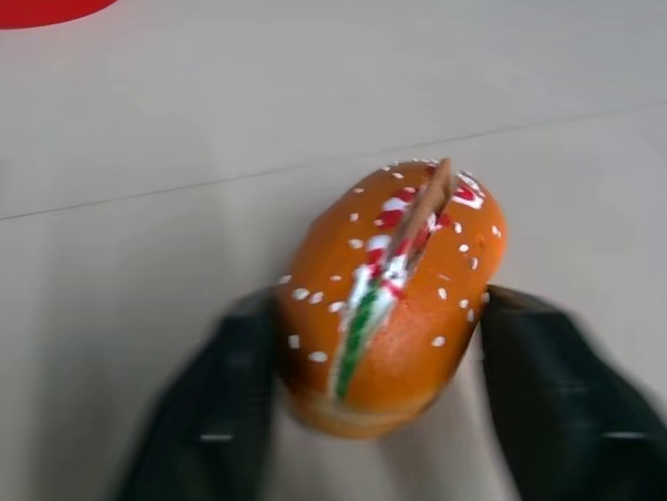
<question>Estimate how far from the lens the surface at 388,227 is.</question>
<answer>8.9 cm</answer>
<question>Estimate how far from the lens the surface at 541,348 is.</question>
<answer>6.9 cm</answer>
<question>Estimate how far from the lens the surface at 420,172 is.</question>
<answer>10.4 cm</answer>
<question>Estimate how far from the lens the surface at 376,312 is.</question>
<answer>7.8 cm</answer>
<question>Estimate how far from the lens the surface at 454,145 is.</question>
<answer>18.2 cm</answer>
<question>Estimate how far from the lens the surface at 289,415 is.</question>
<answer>9.5 cm</answer>
